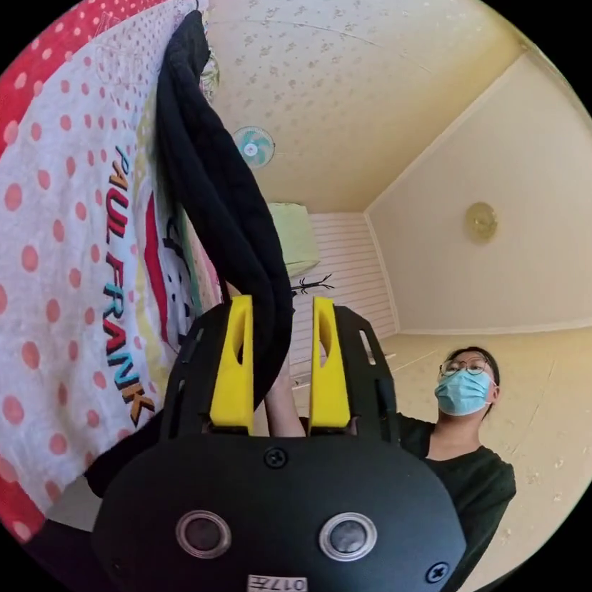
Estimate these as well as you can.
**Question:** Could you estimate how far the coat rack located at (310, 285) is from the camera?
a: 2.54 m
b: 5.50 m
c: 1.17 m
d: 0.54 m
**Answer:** a

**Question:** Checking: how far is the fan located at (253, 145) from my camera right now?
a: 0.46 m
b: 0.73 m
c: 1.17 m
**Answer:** c

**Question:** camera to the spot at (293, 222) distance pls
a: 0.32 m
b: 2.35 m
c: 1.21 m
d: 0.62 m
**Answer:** b

